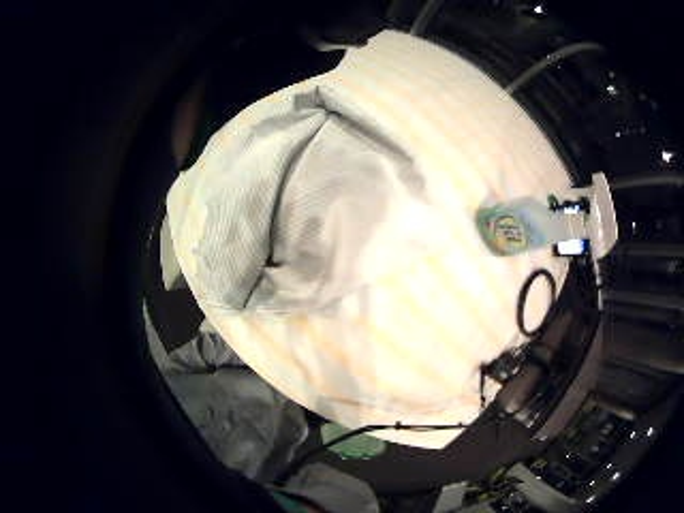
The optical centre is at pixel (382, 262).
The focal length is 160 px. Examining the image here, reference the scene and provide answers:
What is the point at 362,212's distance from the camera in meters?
0.198

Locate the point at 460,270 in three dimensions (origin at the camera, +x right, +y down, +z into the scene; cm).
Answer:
(12.0, 1.3, 23.5)

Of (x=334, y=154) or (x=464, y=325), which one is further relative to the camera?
(x=464, y=325)

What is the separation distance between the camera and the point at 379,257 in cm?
20.3

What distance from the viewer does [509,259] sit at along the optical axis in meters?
0.247

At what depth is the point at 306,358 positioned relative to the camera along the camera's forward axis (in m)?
0.206

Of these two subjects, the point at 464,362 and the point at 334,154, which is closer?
the point at 334,154

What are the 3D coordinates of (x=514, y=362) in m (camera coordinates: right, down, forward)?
(0.269, 0.205, 0.232)

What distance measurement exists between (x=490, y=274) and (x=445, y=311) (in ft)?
0.335

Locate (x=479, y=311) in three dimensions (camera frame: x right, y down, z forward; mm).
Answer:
(164, 82, 241)

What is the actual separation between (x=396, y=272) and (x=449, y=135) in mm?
262

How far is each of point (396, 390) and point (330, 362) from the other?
120 millimetres

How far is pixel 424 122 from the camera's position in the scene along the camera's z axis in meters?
0.220

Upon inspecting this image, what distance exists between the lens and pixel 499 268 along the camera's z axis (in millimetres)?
244

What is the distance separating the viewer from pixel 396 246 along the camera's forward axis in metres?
0.207

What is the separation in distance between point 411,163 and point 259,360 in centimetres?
38.9

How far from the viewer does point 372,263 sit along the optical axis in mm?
202

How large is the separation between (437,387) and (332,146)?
16.70 inches

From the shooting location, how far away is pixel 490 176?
0.239 m

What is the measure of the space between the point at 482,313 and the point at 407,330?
135mm
